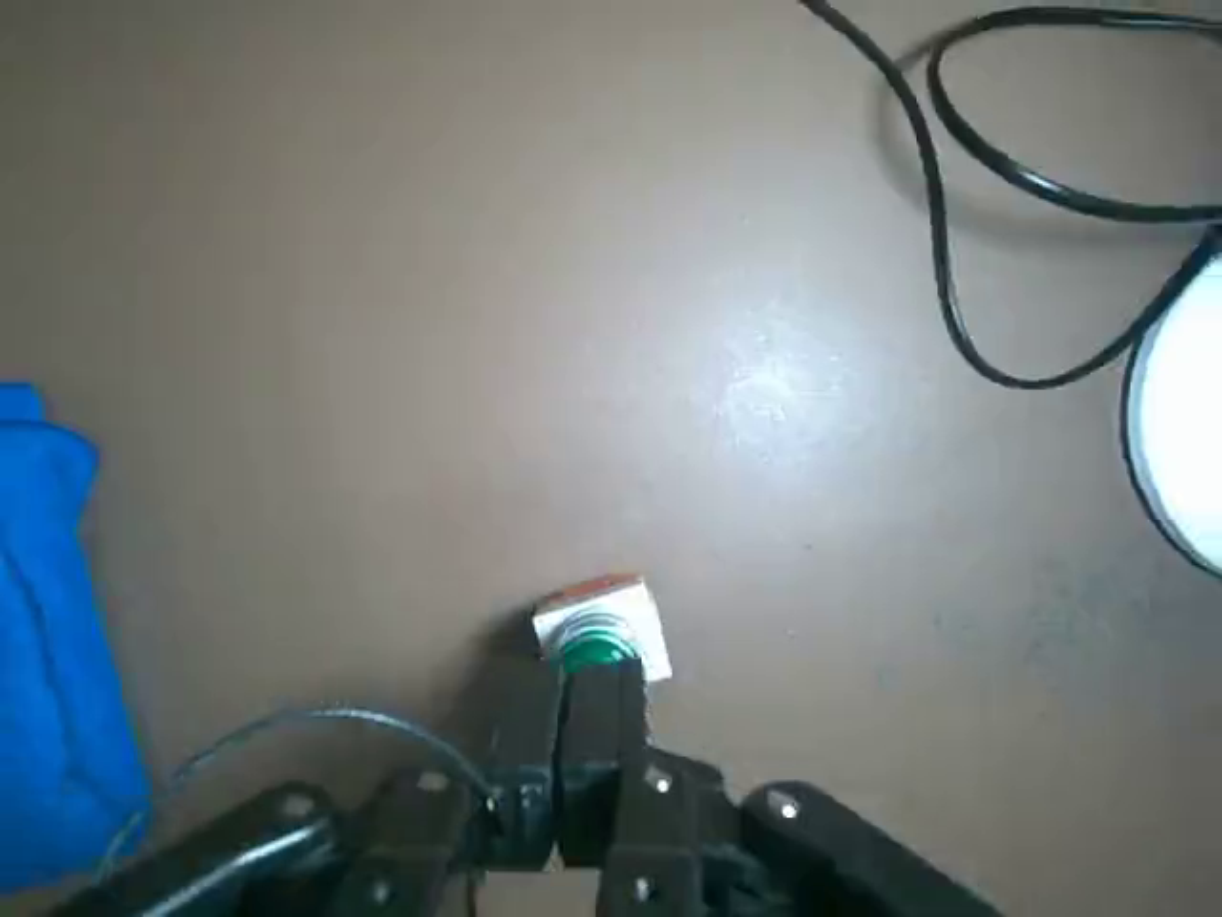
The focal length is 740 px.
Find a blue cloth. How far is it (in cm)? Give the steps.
Pixel: (69, 759)
Opposite edges: (73, 434), (73, 870)
Size in pixels = 870 - 434 = 436 px
True size ≈ 15.5 cm
Distance from the camera = focal length * true size / size in pixels = 740 * 15.5 / 436 = 26.3 cm
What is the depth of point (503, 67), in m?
0.266
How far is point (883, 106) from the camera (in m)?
0.267
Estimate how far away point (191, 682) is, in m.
0.276
